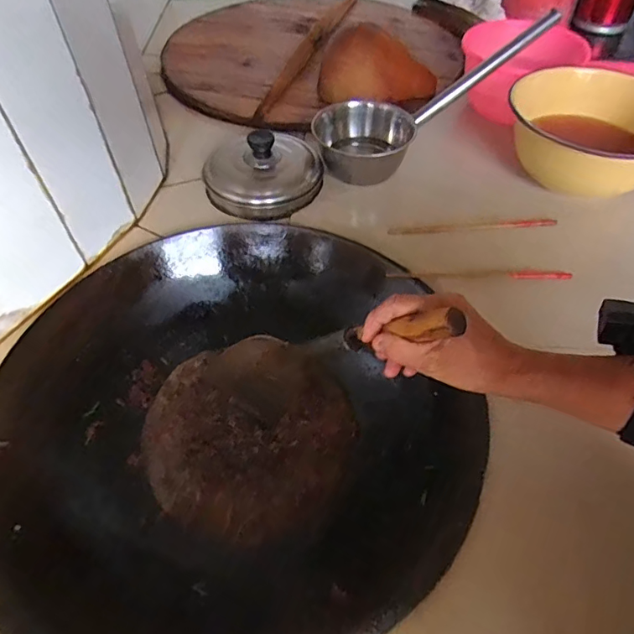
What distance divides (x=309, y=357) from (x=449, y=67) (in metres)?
0.819

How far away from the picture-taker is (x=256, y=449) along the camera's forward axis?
1.963 ft

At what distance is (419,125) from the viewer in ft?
2.419

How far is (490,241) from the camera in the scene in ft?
2.199

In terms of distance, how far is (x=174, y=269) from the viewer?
2.190 feet

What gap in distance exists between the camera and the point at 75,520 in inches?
19.65

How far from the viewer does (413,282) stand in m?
0.612

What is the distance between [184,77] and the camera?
0.958m

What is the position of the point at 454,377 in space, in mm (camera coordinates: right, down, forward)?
(107, 47, 377)

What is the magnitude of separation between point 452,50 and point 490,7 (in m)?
0.223

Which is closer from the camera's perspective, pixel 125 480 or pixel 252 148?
pixel 125 480

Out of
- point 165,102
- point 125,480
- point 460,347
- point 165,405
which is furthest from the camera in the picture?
point 165,102

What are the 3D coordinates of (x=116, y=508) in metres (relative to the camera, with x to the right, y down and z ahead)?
(-0.208, 0.199, 0.530)

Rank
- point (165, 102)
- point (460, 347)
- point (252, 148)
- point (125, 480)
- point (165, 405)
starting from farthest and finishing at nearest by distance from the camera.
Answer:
point (165, 102) > point (252, 148) > point (165, 405) > point (125, 480) > point (460, 347)

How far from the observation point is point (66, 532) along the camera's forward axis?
48.5 cm

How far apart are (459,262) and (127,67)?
0.506 metres

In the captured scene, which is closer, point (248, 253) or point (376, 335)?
point (376, 335)

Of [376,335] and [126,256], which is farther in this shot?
[126,256]

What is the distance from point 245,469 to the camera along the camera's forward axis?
58.5cm

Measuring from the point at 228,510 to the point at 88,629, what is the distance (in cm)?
16.6

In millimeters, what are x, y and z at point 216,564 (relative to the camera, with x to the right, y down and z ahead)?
(-99, 246, 503)

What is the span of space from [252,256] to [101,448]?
299 millimetres

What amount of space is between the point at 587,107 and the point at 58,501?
900 mm
